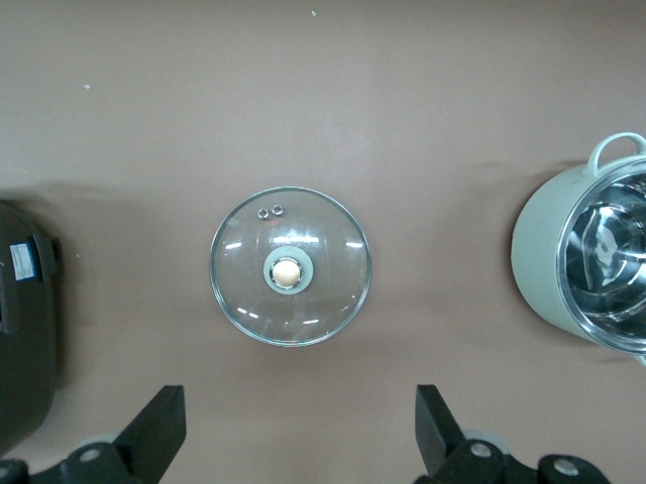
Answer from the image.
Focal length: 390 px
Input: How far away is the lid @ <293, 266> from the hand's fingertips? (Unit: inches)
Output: 14
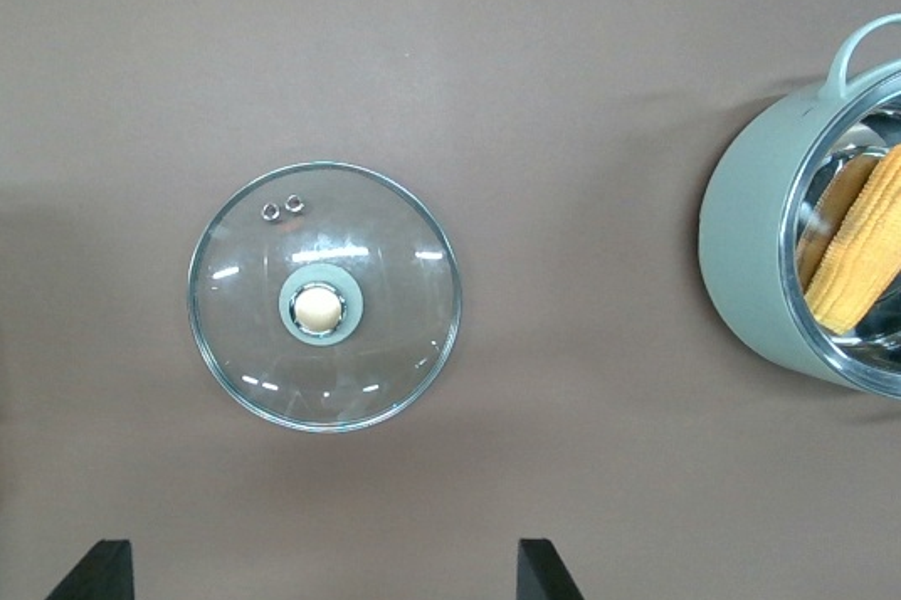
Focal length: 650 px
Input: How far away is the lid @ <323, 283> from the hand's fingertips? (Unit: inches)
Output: 15
